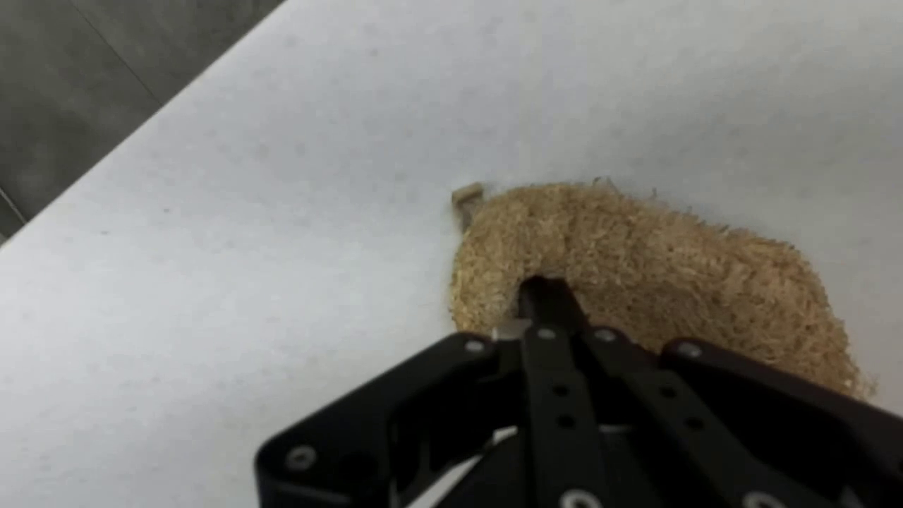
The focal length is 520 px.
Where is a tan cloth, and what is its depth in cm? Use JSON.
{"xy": [678, 261], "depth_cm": 15.5}
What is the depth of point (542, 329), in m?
0.129
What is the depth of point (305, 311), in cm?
18.9
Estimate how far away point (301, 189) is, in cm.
16.9
